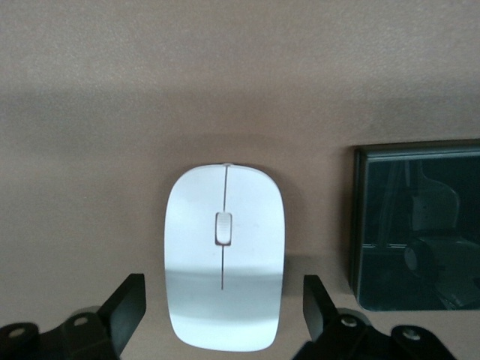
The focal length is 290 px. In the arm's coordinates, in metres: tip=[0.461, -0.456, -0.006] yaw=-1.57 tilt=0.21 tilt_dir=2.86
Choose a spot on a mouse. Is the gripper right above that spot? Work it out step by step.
Mouse: at (223, 240)
Spot straight below the gripper: (224, 293)
Offset right in the image: about 0.004 m
Offset up in the image: about 0.045 m
Image right, in the arm's axes = (cos(yaw), sin(yaw)) = (cos(-1.57), sin(-1.57)) = (0.001, -1.000)
Image up, in the arm's axes = (-sin(yaw), cos(yaw)) = (1.000, 0.001)
Move = offset right * image right + offset up * image up = 0.004 * (0.001, -1.000) + 0.045 * (1.000, 0.001) = (0.045, -0.004) m
Target = tip + move = (0.461, -0.456) + (0.045, -0.004) = (0.506, -0.460) m
Distance to move = sqrt(0.045^2 + (-0.004)^2) = 0.045 m
Lined up (within 0.02 m)? 0.045 >= 0.02, so no
